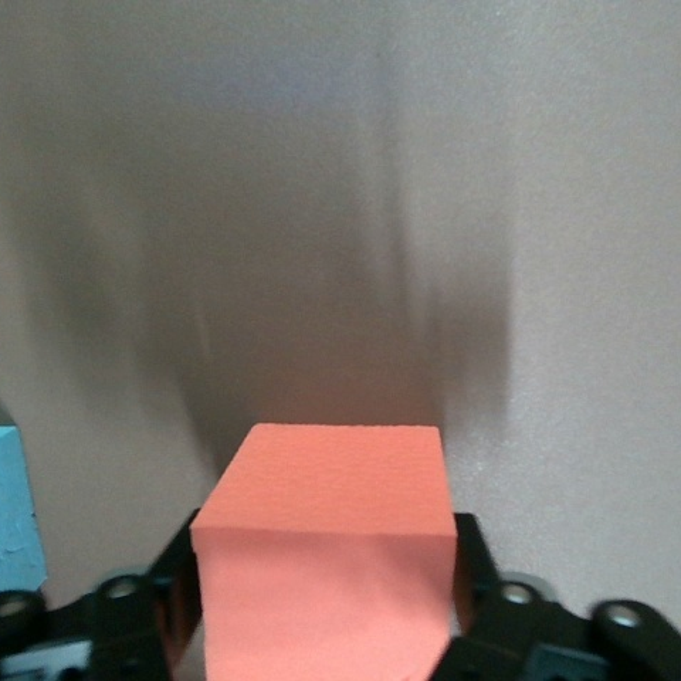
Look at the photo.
jaw tip to the orange block at [329, 497] distance (mm) = 39
